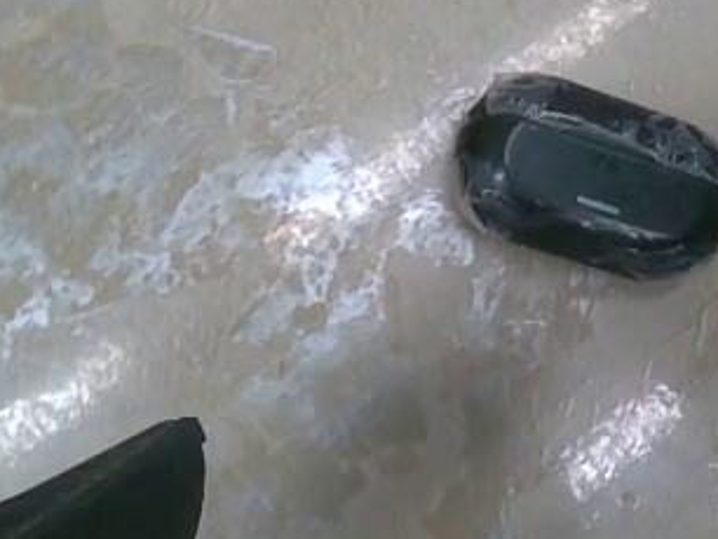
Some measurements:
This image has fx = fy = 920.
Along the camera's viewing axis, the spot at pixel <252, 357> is 0.222 meters out.
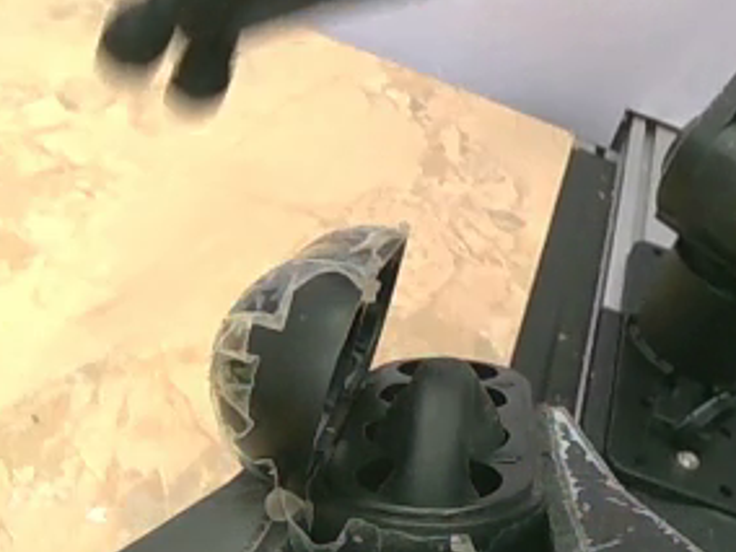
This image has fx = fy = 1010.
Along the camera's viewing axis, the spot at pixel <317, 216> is 0.540 meters out.
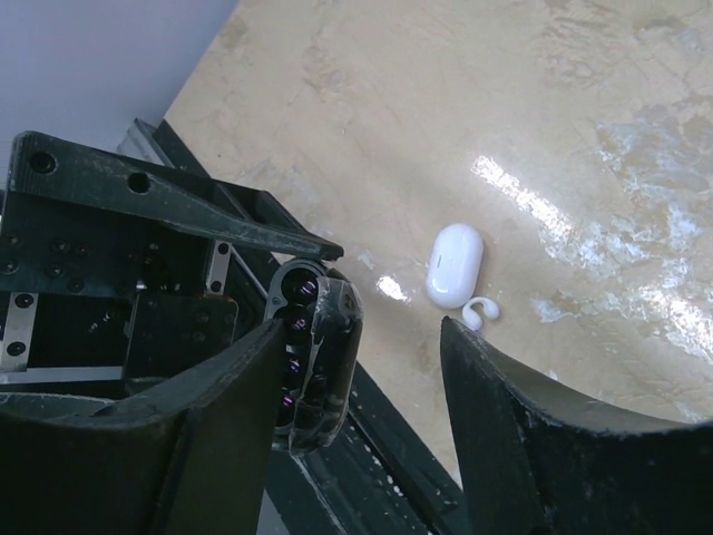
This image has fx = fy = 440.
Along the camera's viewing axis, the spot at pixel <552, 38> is 0.349 meters out.
